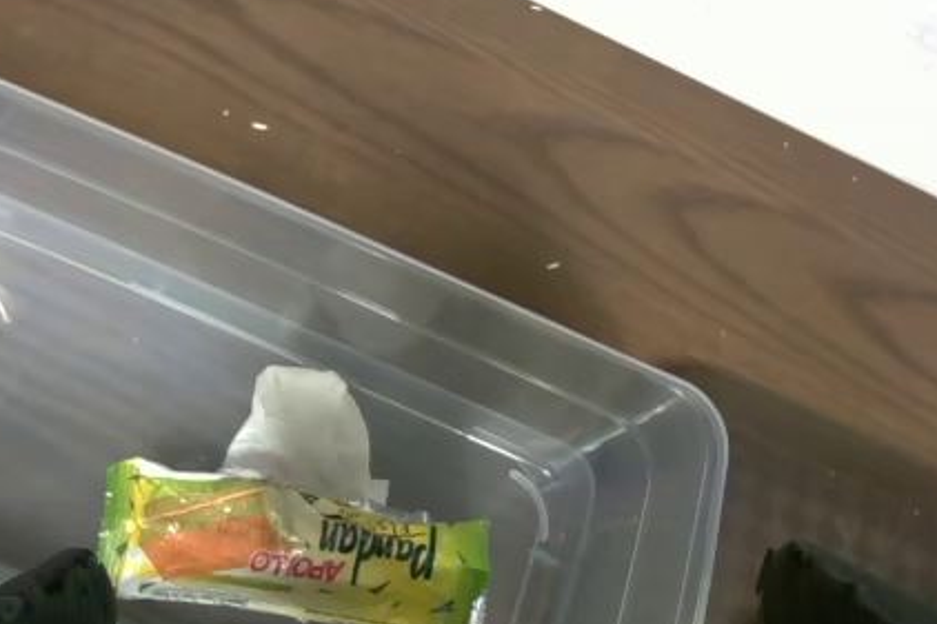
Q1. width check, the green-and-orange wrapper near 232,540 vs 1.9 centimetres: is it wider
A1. Yes

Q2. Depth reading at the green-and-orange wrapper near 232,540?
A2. About 24.3 centimetres

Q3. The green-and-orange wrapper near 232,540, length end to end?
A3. About 13.0 centimetres

